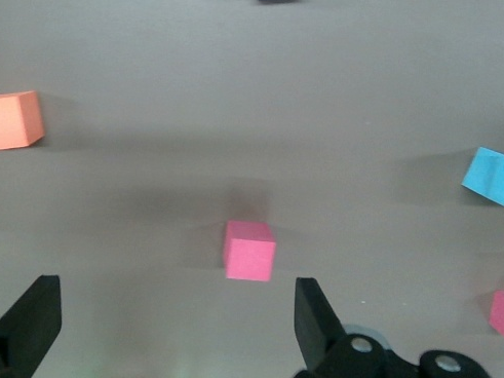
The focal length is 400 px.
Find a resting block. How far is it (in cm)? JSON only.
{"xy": [249, 244], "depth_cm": 52.4}
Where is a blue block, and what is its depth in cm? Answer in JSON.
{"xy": [499, 177], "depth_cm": 51.8}
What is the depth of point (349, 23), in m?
0.526
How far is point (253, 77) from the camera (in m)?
0.536
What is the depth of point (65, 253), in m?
0.581
